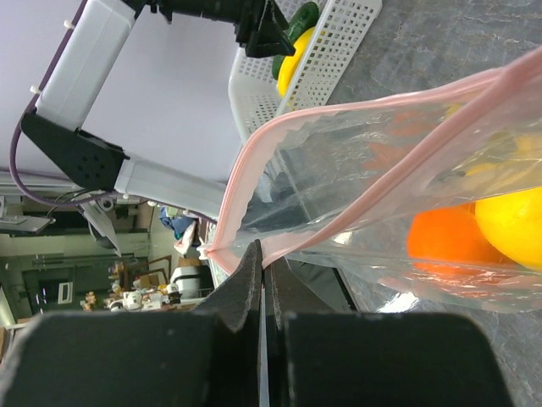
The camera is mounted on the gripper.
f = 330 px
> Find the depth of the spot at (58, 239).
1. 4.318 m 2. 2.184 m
1
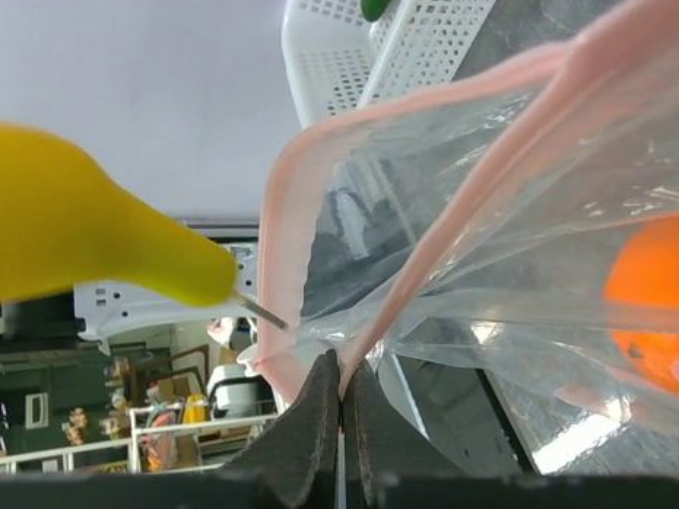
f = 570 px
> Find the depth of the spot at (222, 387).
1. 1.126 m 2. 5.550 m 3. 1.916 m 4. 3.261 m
4
